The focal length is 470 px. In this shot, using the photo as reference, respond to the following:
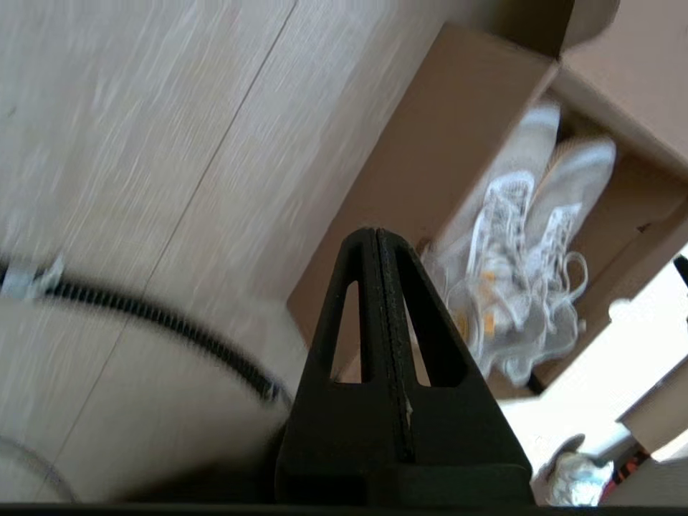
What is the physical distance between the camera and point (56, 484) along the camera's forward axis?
20.34 inches

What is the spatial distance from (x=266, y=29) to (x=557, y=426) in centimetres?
107.7

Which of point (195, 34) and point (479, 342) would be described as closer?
point (195, 34)

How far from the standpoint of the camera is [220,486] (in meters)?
0.56

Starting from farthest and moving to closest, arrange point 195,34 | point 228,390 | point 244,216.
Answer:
point 228,390
point 244,216
point 195,34

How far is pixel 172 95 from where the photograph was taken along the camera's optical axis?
0.33 m

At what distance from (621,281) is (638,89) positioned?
265 millimetres

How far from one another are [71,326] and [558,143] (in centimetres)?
48.7

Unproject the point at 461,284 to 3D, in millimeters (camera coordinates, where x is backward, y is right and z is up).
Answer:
(-437, 108, -25)

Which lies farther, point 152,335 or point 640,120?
point 152,335

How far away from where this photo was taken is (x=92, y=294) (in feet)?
1.24

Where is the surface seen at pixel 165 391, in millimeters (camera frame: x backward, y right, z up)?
(-500, -194, -145)

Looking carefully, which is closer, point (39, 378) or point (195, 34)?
point (195, 34)

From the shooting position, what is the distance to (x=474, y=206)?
1.404 ft

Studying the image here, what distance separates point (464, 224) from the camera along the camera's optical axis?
43.0cm

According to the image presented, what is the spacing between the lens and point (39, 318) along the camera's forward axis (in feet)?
1.28

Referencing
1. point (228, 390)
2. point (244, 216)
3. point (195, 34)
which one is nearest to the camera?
point (195, 34)

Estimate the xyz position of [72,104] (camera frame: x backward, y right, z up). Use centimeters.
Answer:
(-30.6, -18.1, 10.2)

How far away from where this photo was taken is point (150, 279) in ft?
1.35

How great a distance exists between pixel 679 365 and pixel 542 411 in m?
0.42

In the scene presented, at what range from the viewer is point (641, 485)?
4.204 ft

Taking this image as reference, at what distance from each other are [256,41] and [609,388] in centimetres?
108.7

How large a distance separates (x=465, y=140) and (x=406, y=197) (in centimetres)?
6.3
